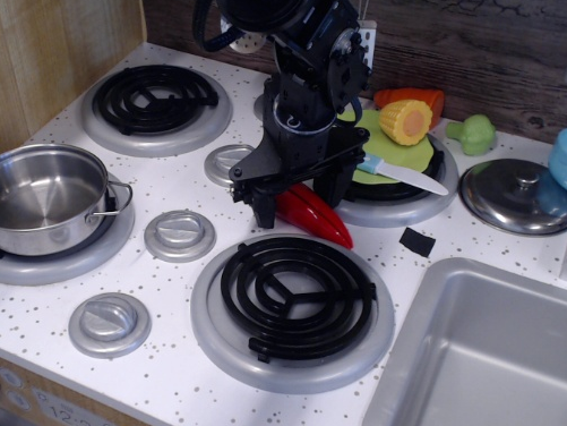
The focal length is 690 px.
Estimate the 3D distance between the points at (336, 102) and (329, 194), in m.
0.119
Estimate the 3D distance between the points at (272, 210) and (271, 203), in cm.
1.0
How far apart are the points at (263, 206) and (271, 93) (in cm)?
8.0
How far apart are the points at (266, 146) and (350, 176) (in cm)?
6.6
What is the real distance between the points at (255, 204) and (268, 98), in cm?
7.3
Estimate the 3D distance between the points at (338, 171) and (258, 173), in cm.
6.2
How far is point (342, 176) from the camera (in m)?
0.488
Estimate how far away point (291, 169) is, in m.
0.462
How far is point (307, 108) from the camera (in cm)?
41.2
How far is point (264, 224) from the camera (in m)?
0.506
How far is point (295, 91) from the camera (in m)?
0.409
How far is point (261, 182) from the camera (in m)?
0.473
